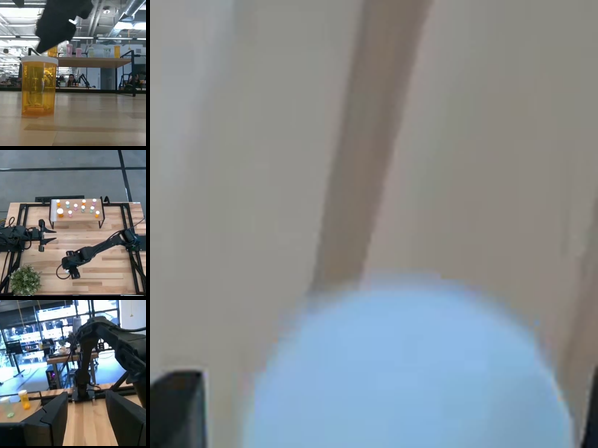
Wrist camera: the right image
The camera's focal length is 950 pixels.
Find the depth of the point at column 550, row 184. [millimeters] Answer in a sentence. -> The camera sees the point at column 550, row 184 at a depth of 184 mm.
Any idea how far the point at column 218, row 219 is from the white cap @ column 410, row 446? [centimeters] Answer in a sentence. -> As the crow flies, the point at column 218, row 219 to the white cap @ column 410, row 446 is 9.8 cm.
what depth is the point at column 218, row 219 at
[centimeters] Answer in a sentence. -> The depth of the point at column 218, row 219 is 18.9 cm.
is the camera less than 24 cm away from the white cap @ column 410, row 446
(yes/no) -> Yes
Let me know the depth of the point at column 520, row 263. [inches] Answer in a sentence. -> The z-distance from the camera to the point at column 520, row 263 is 7.2 in.
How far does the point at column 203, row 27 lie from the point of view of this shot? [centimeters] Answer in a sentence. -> Relative to the camera, the point at column 203, row 27 sits at a depth of 19.6 cm.
